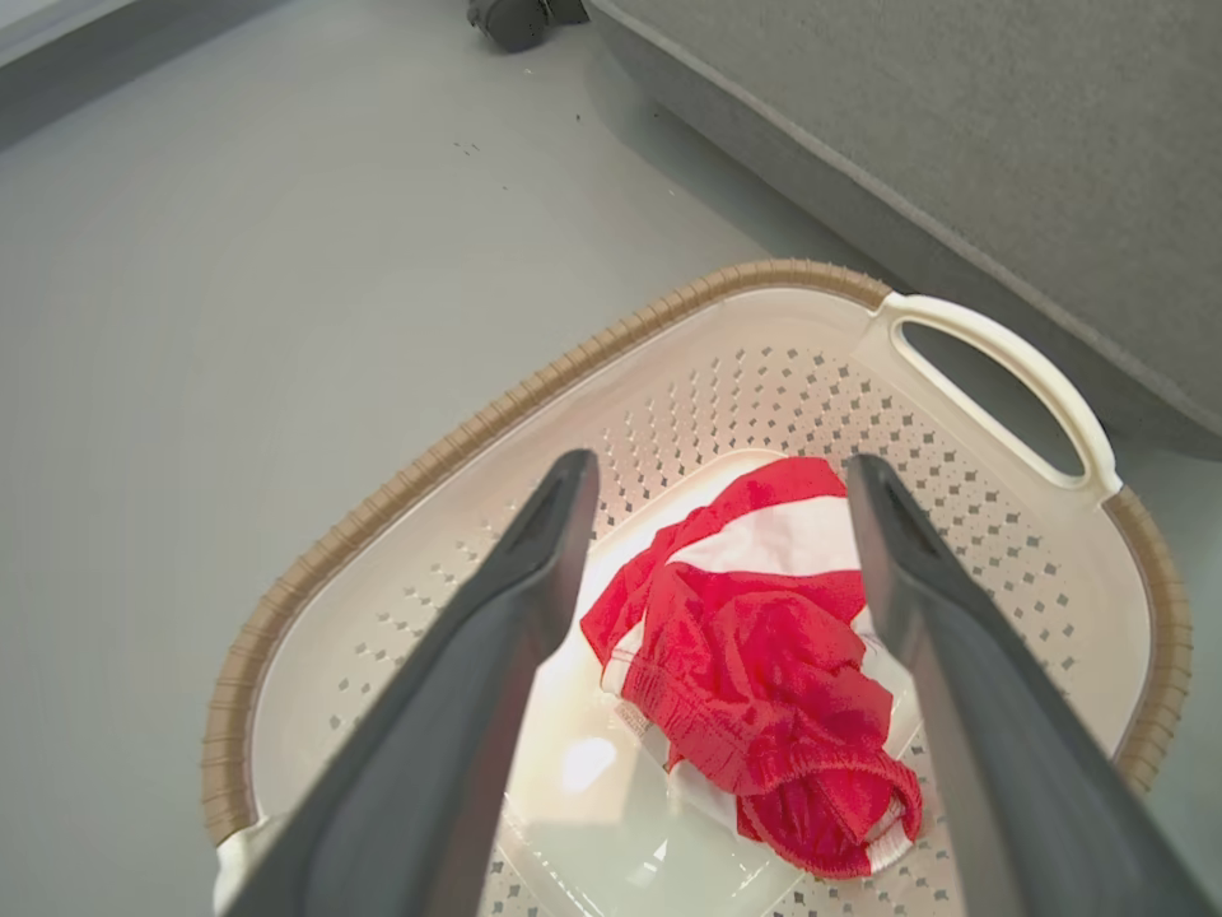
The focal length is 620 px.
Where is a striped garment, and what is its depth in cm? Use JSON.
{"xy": [770, 648], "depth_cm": 27.9}
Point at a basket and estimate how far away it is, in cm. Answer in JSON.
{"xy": [399, 489], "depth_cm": 21.1}
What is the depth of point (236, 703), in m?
0.178
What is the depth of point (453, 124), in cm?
48.4
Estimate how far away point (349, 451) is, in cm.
37.2
